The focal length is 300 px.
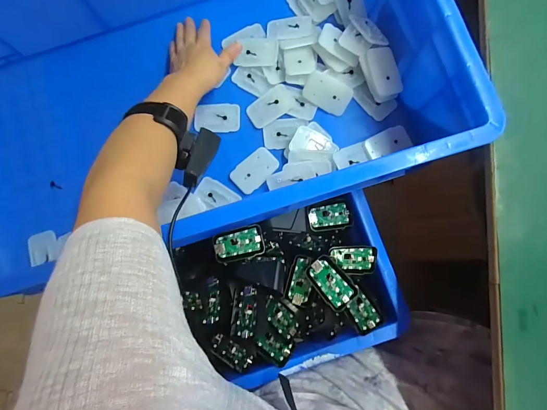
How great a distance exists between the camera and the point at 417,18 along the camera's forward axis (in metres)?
0.357

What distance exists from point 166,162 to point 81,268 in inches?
5.72

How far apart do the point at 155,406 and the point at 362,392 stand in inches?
13.38

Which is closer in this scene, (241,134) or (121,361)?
(121,361)

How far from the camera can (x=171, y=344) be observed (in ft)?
0.612

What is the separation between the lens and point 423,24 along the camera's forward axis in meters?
0.349

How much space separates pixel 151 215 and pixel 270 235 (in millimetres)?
223

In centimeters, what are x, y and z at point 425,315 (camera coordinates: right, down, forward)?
(29.4, 21.4, 57.8)

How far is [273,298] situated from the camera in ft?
1.356

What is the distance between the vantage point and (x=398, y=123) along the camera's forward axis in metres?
0.448

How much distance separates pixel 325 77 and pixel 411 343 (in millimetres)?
430

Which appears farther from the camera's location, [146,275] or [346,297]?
[346,297]

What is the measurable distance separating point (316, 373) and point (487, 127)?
377mm

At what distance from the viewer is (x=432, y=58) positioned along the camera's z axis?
352 millimetres

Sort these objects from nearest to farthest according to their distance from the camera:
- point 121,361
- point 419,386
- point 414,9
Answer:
point 121,361 → point 414,9 → point 419,386

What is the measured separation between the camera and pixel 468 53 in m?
0.314

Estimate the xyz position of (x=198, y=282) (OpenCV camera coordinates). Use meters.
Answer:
(-0.108, 0.112, 0.429)

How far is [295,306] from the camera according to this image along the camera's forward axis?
1.384ft

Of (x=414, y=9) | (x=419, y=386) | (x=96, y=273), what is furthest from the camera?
(x=419, y=386)

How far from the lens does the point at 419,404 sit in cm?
38.9

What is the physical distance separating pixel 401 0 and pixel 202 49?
0.863 feet

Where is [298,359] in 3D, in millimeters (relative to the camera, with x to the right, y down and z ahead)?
(34, 213, 412)

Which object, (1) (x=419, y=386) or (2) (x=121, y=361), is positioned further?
(1) (x=419, y=386)
